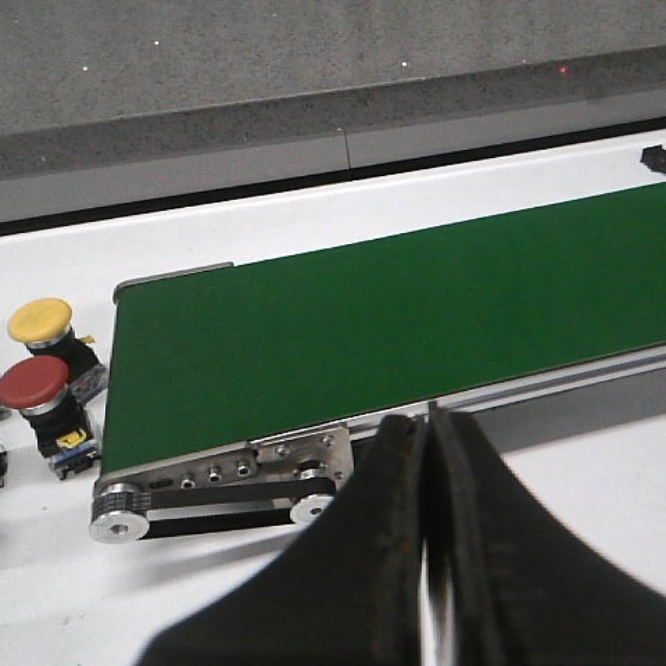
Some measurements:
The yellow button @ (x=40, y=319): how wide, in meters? 0.037 m
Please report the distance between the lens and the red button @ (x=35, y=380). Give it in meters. 0.395 m
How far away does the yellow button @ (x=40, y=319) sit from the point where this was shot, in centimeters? 43.5 cm
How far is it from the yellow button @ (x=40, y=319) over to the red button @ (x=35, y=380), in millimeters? 56 mm
